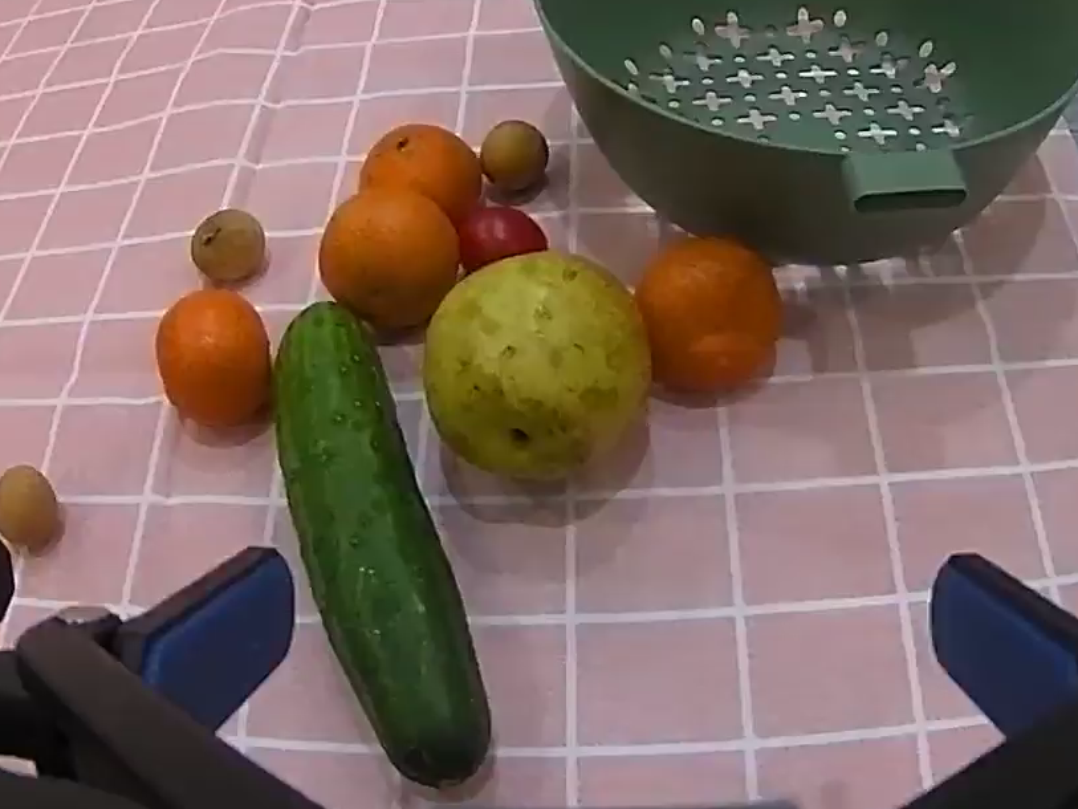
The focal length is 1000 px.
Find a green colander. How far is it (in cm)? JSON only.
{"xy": [817, 51], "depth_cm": 41.6}
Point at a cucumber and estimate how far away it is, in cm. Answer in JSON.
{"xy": [367, 541], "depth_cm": 24.8}
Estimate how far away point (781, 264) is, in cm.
32.1
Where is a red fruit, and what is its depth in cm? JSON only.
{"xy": [493, 230], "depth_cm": 33.0}
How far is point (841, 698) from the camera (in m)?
0.252
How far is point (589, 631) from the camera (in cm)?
26.7
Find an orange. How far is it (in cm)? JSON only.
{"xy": [707, 296], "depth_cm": 28.9}
